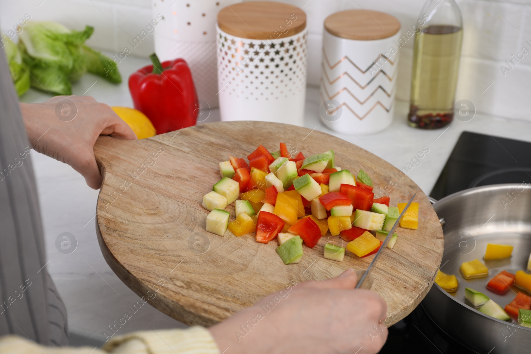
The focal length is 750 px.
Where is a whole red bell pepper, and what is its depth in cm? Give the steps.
Location: (165, 94)
Edges: (147, 66), (186, 126)
Size in pixels = √((186 − 147)² + (126 − 66)²) = 72 px
Actual size ≈ 9.4 cm
Distance from the camera = focal length × actual size ÷ size in pixels = 750 × 9.4 ÷ 72 = 97.9 cm
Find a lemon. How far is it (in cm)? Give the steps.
Location: (136, 121)
Edges: (114, 106), (154, 135)
Size in pixels = √((154 − 114)² + (135 − 106)²) = 49 px
Actual size ≈ 6.1 cm
Distance from the camera = focal length × actual size ÷ size in pixels = 750 × 6.1 ÷ 49 = 93.4 cm
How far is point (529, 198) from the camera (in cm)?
83.1
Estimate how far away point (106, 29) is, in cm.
117.3
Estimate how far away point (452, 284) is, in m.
0.763
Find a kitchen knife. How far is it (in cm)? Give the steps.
Location: (383, 245)
Edges: (358, 287), (415, 193)
Size in pixels = √((415 − 358)² + (287 − 193)²) = 110 px
Actual size ≈ 9.1 cm
Distance from the camera = focal length × actual size ÷ size in pixels = 750 × 9.1 ÷ 110 = 62.0 cm
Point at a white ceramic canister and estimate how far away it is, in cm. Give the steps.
Location: (359, 70)
Edges: (353, 133), (364, 10)
Size in pixels = √((364 − 353)² + (133 − 10)²) = 123 px
Actual size ≈ 15.4 cm
Distance from the camera = focal length × actual size ÷ size in pixels = 750 × 15.4 ÷ 123 = 93.9 cm
